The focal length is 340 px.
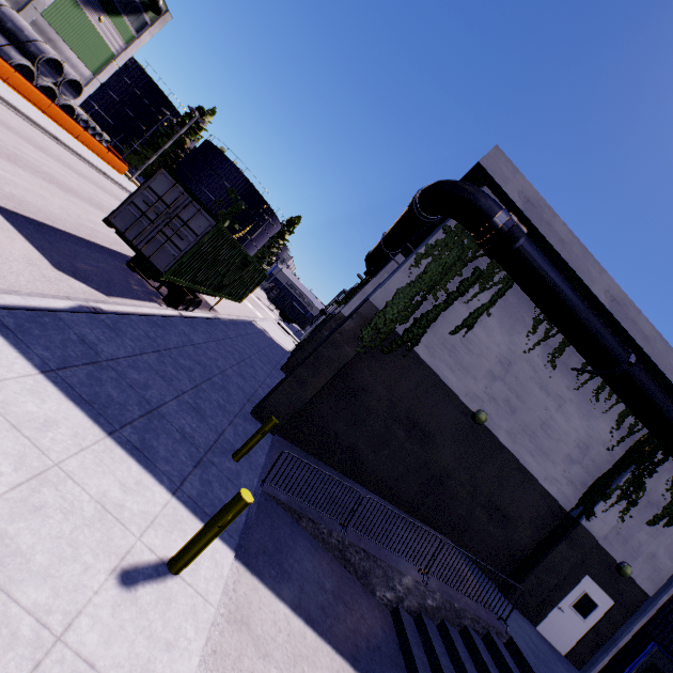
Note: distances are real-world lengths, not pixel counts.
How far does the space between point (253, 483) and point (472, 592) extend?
645 centimetres

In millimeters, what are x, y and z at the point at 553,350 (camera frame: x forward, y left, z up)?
(11347, -7209, -476)

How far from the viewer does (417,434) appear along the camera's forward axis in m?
11.1

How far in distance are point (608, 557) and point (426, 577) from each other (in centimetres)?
800

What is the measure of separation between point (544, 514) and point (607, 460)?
2.83m

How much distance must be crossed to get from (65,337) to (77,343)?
199 millimetres

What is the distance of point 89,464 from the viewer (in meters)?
4.20

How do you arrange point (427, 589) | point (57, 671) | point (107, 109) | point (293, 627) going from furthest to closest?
point (107, 109), point (427, 589), point (293, 627), point (57, 671)

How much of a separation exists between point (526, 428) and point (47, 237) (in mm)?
15291

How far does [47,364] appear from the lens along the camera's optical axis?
4.97 metres

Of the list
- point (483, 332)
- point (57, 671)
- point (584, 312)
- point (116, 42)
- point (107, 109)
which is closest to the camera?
point (57, 671)

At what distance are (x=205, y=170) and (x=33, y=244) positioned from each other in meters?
52.8

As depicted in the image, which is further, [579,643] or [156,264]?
[579,643]

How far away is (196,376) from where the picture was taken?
907 cm

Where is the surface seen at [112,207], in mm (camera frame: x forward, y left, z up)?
(19227, 12601, 7247)

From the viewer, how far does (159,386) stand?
7112 millimetres

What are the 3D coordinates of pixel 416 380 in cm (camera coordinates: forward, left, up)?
(1102, -256, -143)

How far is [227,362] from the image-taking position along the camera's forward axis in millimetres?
12397

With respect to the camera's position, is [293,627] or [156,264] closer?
[293,627]

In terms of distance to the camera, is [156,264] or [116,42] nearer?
[156,264]

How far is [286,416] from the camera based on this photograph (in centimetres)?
1025

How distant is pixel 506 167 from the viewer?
9.97 m

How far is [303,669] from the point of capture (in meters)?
4.44
